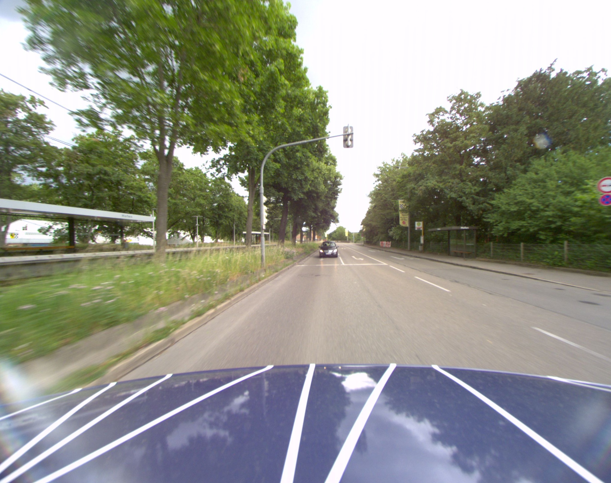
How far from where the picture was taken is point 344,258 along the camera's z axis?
71.3 ft

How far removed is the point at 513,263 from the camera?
1346 cm

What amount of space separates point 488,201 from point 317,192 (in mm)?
12813

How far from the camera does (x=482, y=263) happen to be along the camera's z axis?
15.0 m

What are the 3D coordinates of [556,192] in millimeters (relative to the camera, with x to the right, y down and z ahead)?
(12824, -2502, 11805)

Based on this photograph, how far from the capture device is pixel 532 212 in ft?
46.4

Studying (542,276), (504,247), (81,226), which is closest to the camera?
(542,276)

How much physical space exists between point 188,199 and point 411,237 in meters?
32.3

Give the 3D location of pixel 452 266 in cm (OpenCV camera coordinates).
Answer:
(951, 161, 1511)

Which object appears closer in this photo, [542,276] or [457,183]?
[542,276]

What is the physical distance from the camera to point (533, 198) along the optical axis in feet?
42.4

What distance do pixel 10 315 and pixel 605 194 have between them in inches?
608

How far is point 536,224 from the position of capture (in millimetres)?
11949

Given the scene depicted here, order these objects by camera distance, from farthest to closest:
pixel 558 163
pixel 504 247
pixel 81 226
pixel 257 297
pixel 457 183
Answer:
pixel 81 226
pixel 457 183
pixel 504 247
pixel 558 163
pixel 257 297

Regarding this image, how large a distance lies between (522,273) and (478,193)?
8000 mm

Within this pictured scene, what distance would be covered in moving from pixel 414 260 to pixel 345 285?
13008 mm

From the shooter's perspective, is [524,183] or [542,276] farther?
[524,183]

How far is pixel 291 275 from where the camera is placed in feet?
39.0

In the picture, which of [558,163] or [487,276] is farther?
[558,163]

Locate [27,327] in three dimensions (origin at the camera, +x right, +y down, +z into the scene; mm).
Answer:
(-3063, 944, 2723)

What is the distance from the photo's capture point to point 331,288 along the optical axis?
8.22 metres

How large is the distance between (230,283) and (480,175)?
17.6 metres

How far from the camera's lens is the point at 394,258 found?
2101 centimetres
